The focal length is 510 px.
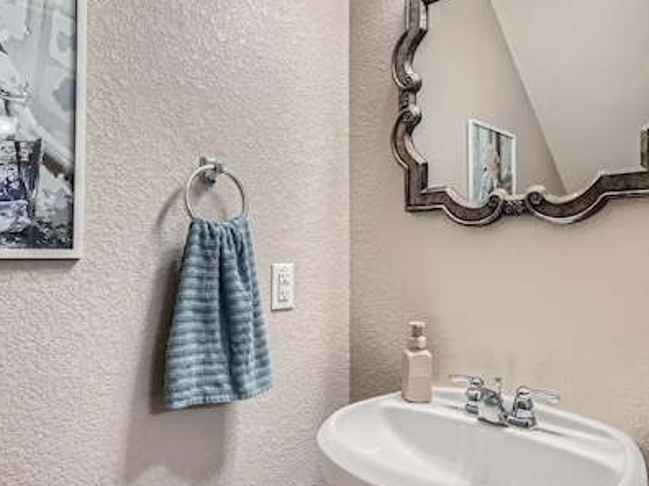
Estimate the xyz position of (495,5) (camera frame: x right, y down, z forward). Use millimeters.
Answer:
(408, -561, 1215)

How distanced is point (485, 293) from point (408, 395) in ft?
1.01

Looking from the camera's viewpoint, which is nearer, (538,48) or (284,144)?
(538,48)

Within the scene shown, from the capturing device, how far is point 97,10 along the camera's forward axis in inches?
40.9

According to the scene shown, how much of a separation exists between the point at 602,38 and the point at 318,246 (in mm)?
821

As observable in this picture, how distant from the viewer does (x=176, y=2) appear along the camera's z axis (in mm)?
1156

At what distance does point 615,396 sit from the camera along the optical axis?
985 millimetres

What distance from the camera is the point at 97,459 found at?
100 centimetres

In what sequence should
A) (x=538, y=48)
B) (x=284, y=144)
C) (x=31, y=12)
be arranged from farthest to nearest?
(x=284, y=144) > (x=538, y=48) > (x=31, y=12)

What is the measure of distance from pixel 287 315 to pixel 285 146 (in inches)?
17.5

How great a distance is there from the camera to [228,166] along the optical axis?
1.23 meters

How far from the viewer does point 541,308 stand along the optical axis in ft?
3.60

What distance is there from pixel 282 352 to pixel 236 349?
0.22 m

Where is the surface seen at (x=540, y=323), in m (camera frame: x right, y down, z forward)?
(0.48, 0.18, 1.10)

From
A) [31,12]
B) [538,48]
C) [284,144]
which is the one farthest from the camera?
[284,144]

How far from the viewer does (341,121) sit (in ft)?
4.91

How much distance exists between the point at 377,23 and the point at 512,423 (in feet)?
3.62

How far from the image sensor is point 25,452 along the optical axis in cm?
92

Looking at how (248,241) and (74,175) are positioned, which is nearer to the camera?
(74,175)

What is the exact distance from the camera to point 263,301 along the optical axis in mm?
1282

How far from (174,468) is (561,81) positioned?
3.93 feet

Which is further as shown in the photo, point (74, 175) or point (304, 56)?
point (304, 56)

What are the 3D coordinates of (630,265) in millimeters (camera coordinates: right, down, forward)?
(605, 46, 977)
